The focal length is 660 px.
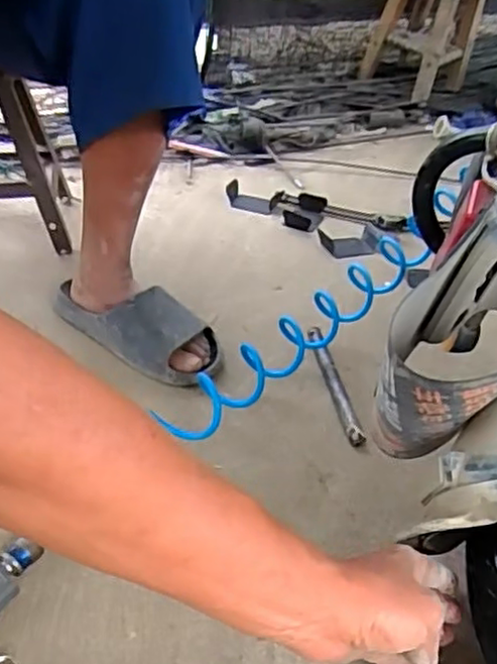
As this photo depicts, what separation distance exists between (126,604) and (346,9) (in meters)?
1.588

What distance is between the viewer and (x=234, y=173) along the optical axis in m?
1.284

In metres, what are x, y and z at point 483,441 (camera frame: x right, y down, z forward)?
(0.166, 0.081, 0.466)

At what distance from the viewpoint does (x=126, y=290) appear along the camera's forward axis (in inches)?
33.22

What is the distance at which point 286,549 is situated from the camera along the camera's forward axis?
1.072 ft

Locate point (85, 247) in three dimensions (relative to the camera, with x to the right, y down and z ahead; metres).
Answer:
(-0.203, -0.096, 0.832)

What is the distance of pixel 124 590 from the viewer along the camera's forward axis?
570mm

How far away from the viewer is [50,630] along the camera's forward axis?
0.528 m

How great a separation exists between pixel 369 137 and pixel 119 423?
1337 mm

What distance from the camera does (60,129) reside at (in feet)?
4.234

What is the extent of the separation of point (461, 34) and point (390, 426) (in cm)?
132.9

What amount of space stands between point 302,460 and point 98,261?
1.148ft

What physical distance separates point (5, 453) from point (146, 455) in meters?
0.060

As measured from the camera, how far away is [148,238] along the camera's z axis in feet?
3.527

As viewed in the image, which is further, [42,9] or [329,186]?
[329,186]

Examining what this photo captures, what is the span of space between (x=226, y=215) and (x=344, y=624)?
0.907 m

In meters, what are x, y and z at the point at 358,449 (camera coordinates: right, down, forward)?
(0.122, 0.136, 0.729)

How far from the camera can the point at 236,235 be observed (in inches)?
44.06

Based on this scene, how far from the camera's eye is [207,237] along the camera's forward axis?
3.619 ft
